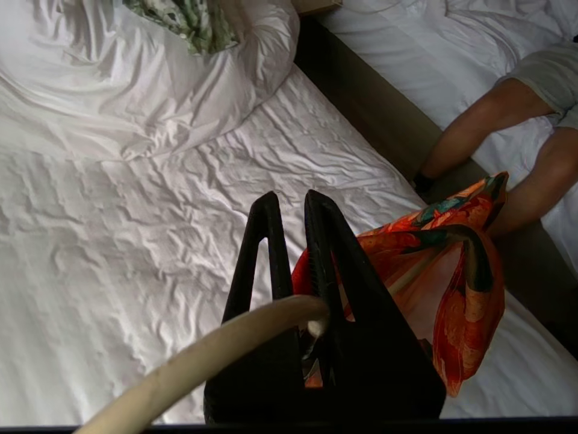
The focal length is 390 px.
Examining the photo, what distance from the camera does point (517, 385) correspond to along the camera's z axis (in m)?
0.835

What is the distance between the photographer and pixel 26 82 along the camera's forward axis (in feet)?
2.864

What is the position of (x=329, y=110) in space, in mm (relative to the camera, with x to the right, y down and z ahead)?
(119, -326, 1223)

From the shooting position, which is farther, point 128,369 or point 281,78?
point 281,78

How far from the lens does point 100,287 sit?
81.4 centimetres

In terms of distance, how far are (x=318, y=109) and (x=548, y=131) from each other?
0.778 m

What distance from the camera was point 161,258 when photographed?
87.6cm

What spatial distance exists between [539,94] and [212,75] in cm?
108.1

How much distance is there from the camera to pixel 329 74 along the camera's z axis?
7.207 ft

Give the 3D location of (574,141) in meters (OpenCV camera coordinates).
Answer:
(0.858, -0.228, 1.251)

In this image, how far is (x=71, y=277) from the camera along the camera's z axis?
0.813 metres

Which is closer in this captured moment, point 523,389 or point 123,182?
point 523,389

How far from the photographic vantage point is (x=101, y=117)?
916 mm

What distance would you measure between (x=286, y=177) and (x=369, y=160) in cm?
24.9

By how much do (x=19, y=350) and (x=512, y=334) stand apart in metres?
1.034

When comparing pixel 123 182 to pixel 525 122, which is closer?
pixel 123 182

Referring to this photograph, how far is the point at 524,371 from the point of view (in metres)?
0.854
